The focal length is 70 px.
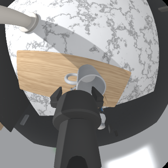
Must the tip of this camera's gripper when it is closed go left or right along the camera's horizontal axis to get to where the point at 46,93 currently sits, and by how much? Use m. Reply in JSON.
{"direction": "left", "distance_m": 0.152}

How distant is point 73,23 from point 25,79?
315 mm

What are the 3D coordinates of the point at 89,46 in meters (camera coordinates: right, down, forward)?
(0.022, -0.130, 0.234)

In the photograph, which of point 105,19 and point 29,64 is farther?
point 29,64

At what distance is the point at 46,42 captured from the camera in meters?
0.215

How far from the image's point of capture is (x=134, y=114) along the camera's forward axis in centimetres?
187.1

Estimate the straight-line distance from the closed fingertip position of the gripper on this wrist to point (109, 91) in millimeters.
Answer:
191

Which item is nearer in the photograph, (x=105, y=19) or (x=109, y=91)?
(x=105, y=19)

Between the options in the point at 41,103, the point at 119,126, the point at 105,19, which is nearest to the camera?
the point at 105,19

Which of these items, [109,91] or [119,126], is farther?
[119,126]

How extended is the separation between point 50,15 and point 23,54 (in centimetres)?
19.0

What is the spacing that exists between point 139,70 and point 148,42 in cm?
15.5

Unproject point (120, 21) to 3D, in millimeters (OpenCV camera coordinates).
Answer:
(147, -237, 188)

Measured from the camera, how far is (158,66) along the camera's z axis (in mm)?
1191

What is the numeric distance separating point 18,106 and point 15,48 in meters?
0.448

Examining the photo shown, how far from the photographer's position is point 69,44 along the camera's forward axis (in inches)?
8.92

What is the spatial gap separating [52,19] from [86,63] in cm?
21.2

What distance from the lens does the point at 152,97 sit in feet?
5.372

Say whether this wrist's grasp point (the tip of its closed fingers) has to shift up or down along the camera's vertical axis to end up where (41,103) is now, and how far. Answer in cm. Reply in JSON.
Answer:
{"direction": "down", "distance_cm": 8.9}

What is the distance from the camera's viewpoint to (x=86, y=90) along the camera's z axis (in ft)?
0.755

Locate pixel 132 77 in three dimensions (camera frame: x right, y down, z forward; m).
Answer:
(0.230, -0.029, 0.295)

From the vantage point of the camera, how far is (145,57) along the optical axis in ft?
0.830

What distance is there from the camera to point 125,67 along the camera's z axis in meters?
0.272

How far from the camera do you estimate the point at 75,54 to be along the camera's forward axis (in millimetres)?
244

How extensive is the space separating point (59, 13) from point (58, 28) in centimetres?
6.5

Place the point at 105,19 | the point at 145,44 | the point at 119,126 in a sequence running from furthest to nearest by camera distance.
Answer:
the point at 119,126 > the point at 145,44 > the point at 105,19

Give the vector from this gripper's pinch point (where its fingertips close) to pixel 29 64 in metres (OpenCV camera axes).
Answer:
(-0.207, -0.096, 0.062)
